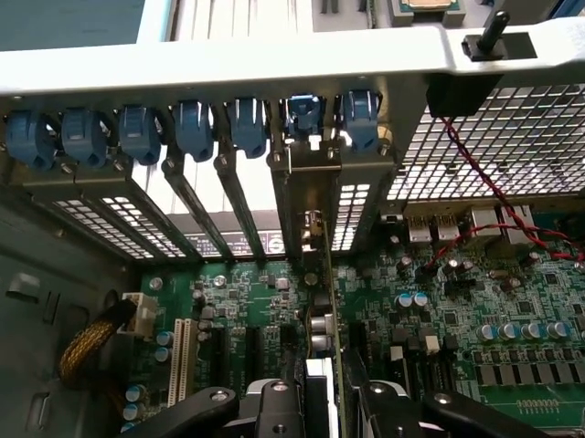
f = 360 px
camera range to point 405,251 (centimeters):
23.1
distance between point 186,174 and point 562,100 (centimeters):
14.6
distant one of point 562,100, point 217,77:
point 562,100
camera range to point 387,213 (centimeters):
21.6
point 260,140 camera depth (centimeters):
12.9
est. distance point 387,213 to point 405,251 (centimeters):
3.2
